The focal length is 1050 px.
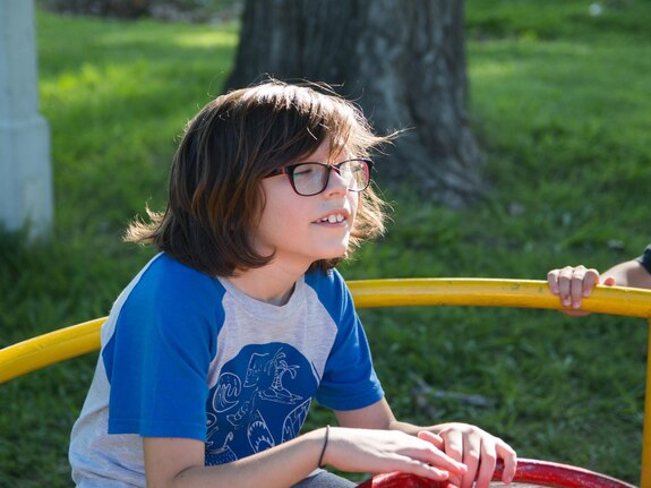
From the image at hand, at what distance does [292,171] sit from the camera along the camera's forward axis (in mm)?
1714

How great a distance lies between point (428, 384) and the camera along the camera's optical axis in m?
3.42

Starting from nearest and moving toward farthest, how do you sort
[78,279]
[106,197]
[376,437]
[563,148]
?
[376,437]
[78,279]
[106,197]
[563,148]

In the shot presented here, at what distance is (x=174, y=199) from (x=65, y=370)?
5.56ft

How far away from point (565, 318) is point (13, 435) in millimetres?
1954

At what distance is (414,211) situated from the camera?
4.43m

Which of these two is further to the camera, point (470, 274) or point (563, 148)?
point (563, 148)

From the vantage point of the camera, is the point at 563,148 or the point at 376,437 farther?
the point at 563,148

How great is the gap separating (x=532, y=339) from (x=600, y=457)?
0.68 m

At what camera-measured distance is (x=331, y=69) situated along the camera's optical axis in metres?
4.66

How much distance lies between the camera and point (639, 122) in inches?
227

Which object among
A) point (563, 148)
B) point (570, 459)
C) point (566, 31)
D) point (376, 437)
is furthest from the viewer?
point (566, 31)

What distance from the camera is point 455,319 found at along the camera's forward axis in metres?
3.73

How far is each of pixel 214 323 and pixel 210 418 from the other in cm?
19

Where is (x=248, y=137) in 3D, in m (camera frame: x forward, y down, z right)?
(1.71, -0.17, -0.13)

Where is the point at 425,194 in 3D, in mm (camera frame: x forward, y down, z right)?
(4613, -220, 439)

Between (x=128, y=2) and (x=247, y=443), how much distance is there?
10.1 metres

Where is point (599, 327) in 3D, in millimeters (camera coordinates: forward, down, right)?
(3782, 303, 990)

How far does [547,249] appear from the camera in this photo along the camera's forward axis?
4272 mm

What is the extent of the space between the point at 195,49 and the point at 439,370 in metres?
4.87

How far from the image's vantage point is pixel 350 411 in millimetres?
2006

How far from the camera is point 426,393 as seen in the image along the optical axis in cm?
331
